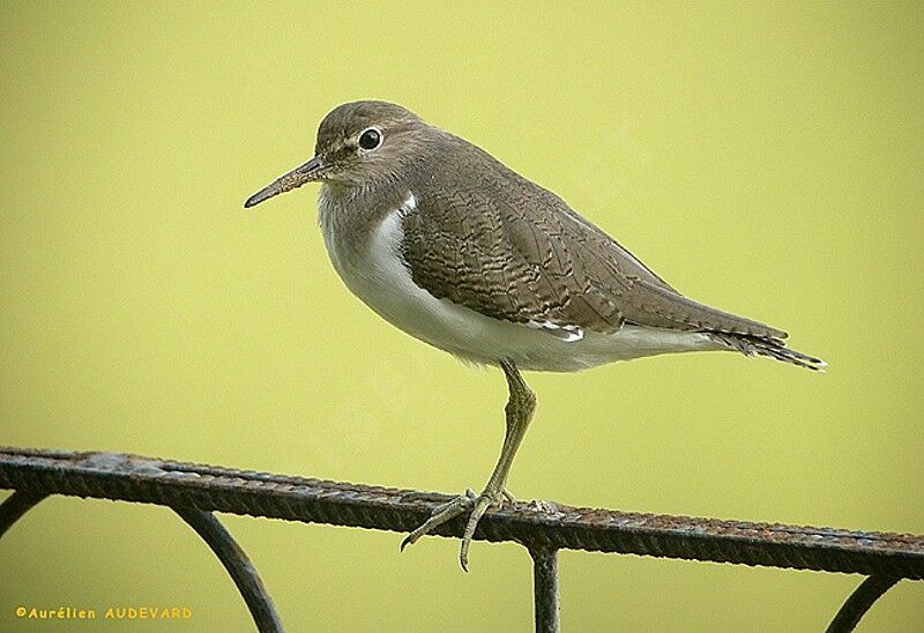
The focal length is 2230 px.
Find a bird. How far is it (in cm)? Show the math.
Position in the image: (493, 272)
Endpoints: (308, 161), (821, 369)
Apparent span = sqrt((821 - 308)^2 + (369 - 161)^2) = 554 px
Actual span: about 15.6 cm
Distance = focal length * actual span / apparent span = 2230 * 15.6 / 554 = 62.8 cm
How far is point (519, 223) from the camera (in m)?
0.628
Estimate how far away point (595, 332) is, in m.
0.627
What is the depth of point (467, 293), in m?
0.614
